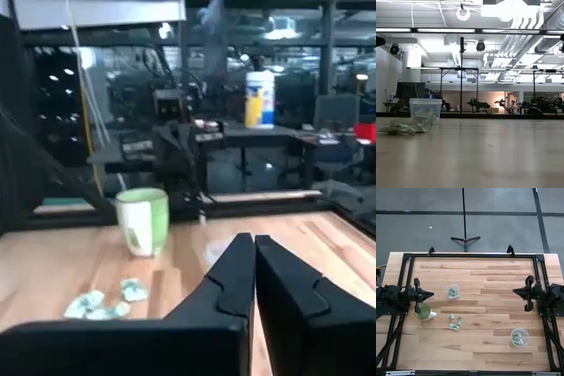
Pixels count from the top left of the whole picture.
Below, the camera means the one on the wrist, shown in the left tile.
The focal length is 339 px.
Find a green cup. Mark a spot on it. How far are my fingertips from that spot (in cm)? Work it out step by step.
Where the fingertips would meet: at (258, 246), depth ≈ 10.9 cm
Green cup: at (142, 222), depth ≈ 55.7 cm
Ahead = object depth - fingertip depth = 55.7 - 10.9 = 44.8 cm
Right of the fingertips ≈ -14.7 cm
Down from the fingertips ≈ 3.6 cm
Straight-line distance = √(ahead² + right² + down²) = √(44.8² + (-14.7)² + 3.6²) = 47.3 cm
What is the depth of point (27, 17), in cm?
240.9
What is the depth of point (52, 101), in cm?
322.5
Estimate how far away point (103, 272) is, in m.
0.54
